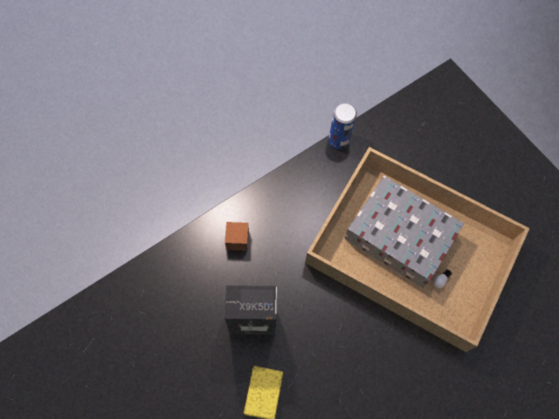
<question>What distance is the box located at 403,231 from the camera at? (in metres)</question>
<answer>About 1.34 metres.</answer>
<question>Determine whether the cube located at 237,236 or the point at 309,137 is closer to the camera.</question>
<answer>I'd say the cube located at 237,236.</answer>
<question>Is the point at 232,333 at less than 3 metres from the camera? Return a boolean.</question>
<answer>true</answer>
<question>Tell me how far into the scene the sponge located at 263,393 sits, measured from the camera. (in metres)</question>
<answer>1.23 metres.</answer>
